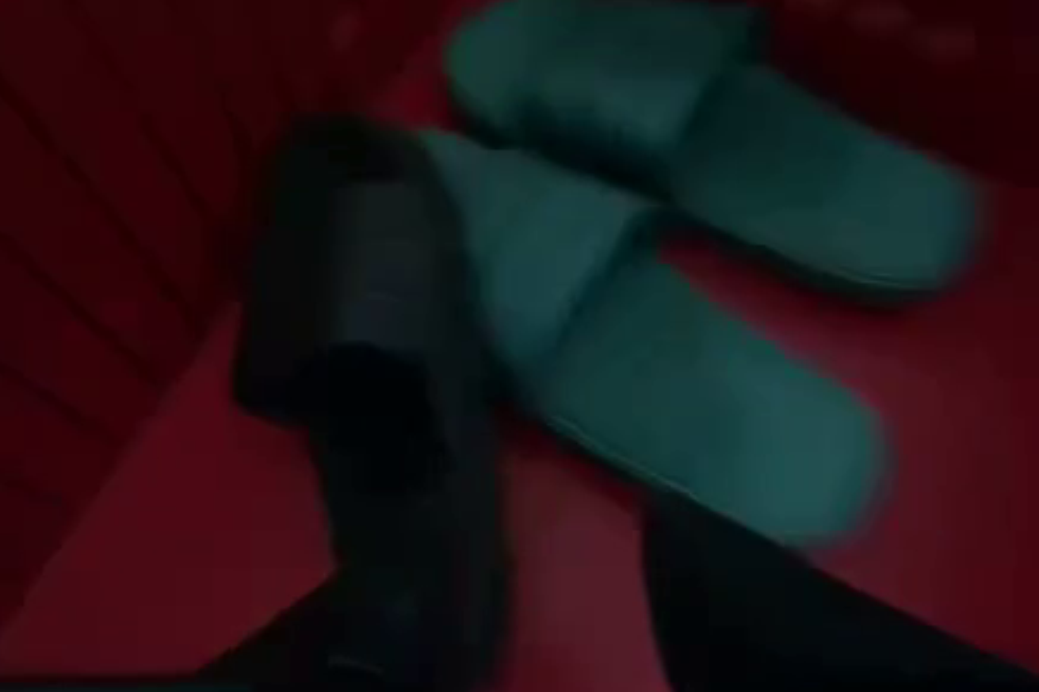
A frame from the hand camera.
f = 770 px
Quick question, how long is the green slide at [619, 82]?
Approximately 246 millimeters.
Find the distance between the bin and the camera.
302 millimeters.
